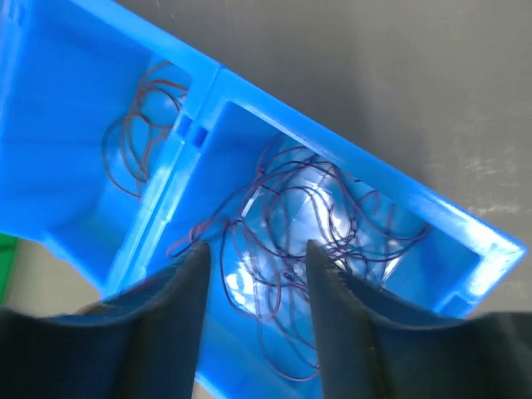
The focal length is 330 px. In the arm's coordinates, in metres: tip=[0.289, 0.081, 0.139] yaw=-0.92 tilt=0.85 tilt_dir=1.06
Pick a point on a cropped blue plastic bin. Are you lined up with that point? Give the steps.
Cropped blue plastic bin: at (72, 64)
Going straight down, the gripper lands at: (321, 212)
Error right in the image ≈ -0.177 m
Error up in the image ≈ 0.112 m
Image right, in the arm's axes = (cos(yaw), sin(yaw)) = (cos(-0.92), sin(-0.92)) = (0.606, -0.796)
Image up, in the arm's axes = (-sin(yaw), cos(yaw)) = (0.796, 0.606)
Move = error right × image right + error up × image up = -0.177 × (0.606, -0.796) + 0.112 × (0.796, 0.606) = (-0.018, 0.209) m
Target = tip + move = (0.289, 0.081) + (-0.018, 0.209) = (0.271, 0.290) m
Distance to move = √((-0.018)² + 0.209²) = 0.210 m
Lined up (within 0.02 m)? 0.210 ≥ 0.02, so no
